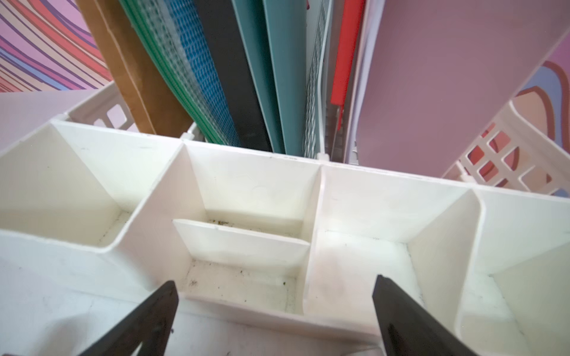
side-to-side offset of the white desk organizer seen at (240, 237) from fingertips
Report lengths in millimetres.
Left 22 millimetres
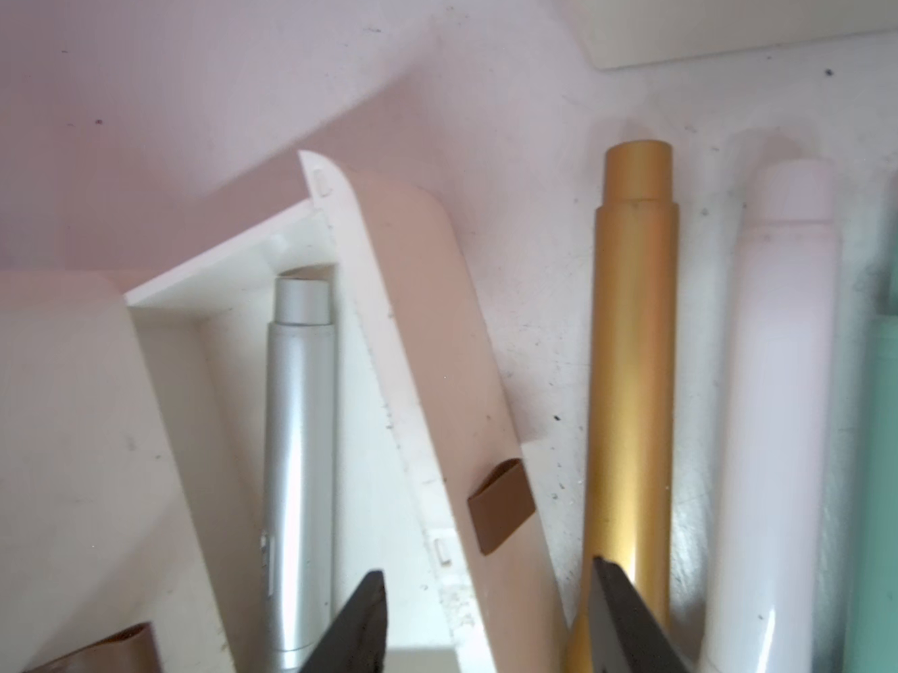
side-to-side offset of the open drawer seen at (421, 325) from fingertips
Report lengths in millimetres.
Left 26 millimetres
